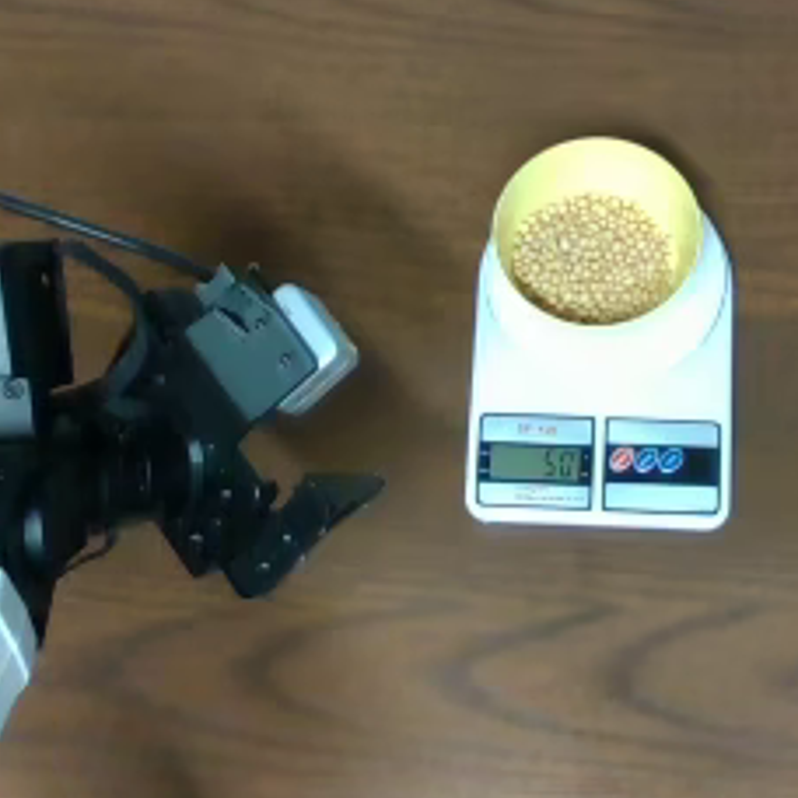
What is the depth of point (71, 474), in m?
0.592
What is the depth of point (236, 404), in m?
0.704
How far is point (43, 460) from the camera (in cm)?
58.0
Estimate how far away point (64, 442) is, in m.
0.635
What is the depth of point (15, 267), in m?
0.606
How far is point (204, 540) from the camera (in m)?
0.699
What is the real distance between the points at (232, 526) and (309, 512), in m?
0.034
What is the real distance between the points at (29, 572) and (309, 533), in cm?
16.1
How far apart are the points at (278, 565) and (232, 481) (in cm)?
4.6
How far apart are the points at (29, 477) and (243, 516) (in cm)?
13.3
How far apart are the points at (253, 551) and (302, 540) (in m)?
0.027
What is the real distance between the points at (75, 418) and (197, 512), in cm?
7.6
